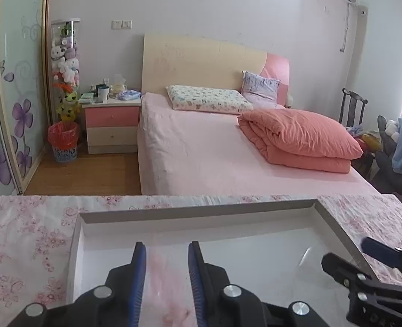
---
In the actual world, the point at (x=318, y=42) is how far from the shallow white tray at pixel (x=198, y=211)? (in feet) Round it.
Best guess: 9ft.
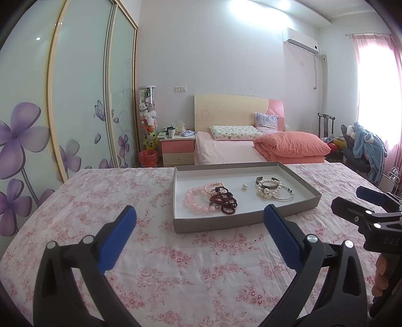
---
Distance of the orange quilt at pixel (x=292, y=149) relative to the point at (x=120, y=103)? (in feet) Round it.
It's about 6ft.
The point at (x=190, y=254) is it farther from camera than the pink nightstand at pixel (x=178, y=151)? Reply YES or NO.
NO
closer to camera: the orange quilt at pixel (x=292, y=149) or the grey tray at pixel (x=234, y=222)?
The closer one is the grey tray.
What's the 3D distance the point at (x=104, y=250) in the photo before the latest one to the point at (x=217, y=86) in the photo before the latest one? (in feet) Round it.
It's about 7ft.
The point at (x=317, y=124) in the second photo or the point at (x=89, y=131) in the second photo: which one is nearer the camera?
It's the point at (x=89, y=131) in the second photo.
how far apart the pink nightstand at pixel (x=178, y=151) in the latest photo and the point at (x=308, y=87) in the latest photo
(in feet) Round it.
My estimate is 9ft.
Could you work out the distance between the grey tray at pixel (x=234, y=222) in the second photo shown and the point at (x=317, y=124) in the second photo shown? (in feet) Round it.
Estimated: 11ft.
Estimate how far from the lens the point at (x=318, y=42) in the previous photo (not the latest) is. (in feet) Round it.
Approximately 7ft.
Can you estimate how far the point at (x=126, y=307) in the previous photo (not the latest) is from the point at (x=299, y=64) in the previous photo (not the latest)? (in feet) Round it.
It's about 9ft.
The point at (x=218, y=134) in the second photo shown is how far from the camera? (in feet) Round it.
It's 6ft away.
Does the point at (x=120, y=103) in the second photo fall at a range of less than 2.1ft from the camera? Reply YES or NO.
NO
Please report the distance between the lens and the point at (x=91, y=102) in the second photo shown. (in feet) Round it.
3ft.
